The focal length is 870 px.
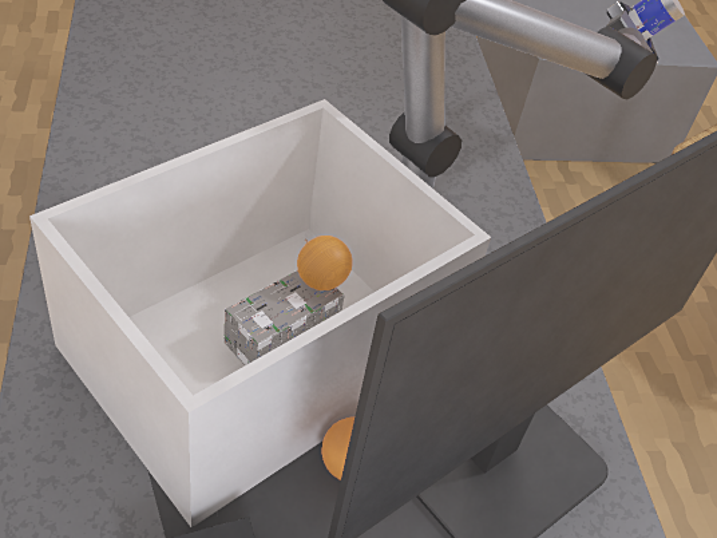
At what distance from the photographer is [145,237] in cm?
103.6

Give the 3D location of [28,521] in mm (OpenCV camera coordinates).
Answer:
(-346, 265, 918)

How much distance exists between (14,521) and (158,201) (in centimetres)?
37.8

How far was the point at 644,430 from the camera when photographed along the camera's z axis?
1853 mm

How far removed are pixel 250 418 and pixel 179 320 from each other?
29.4 centimetres

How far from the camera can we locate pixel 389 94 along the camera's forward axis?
4.999 feet

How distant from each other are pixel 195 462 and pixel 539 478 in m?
0.41

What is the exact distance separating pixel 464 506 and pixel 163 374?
38.9cm

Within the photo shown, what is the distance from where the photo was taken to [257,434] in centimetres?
89.8

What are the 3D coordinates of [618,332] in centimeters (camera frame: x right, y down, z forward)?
(28.5, 7.0, 95.1)

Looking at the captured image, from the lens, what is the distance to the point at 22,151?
7.206ft

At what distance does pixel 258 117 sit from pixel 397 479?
0.81 meters

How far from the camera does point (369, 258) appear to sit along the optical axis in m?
1.17

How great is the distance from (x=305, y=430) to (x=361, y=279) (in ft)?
0.96

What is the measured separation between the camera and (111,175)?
4.238 ft

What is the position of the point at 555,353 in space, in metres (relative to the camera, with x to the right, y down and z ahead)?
(0.193, 0.083, 0.849)

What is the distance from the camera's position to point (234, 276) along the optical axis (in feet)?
3.88

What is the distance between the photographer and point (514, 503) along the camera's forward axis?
992 millimetres
